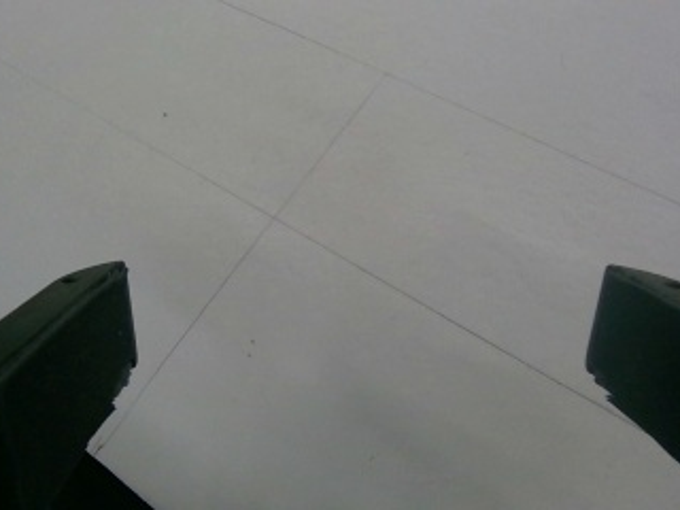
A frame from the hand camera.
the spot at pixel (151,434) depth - 0.16m
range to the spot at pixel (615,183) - 0.20m
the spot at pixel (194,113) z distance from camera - 0.21m
